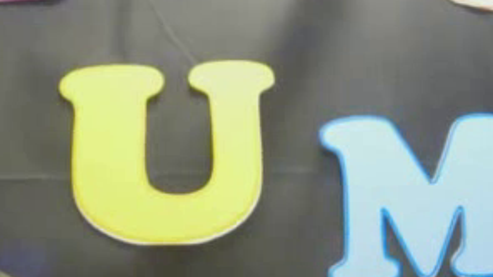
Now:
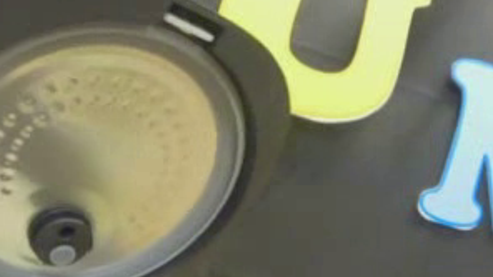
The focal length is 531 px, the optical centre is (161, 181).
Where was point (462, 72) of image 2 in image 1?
[331, 136]
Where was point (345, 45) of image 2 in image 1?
[203, 157]
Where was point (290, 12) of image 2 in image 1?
[139, 145]
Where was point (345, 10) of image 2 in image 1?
[194, 120]
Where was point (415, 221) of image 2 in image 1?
out of view
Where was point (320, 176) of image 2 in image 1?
out of view
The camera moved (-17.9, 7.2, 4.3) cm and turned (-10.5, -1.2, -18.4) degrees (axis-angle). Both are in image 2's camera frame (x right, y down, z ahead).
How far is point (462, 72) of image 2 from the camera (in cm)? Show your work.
Match in image 1: (331, 136)
Lens distortion: too large to triangulate
Depth by eye ≈ 80.4 cm
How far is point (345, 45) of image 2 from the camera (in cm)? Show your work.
Match in image 1: (203, 157)
Lens distortion: too large to triangulate
Depth by eye ≈ 82.3 cm
